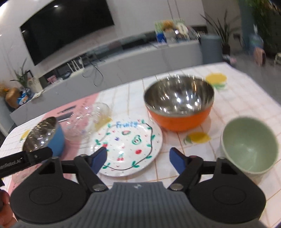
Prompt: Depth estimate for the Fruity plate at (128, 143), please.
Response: I'd estimate 248 mm.

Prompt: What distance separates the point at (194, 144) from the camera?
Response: I'd say 205 mm.

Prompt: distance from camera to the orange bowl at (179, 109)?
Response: I'd estimate 235 mm.

